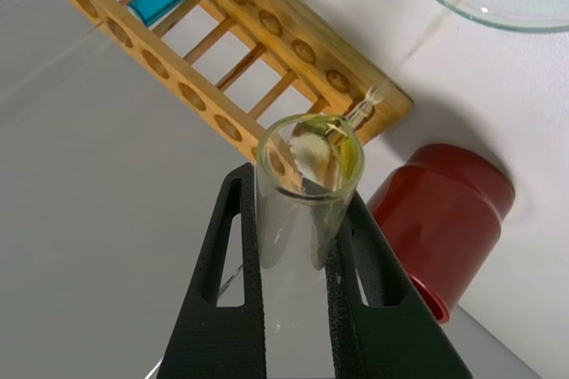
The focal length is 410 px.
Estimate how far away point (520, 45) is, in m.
0.176
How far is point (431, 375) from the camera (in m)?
0.067
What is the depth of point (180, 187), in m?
0.440
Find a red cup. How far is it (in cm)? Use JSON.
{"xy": [440, 204], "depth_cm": 23.7}
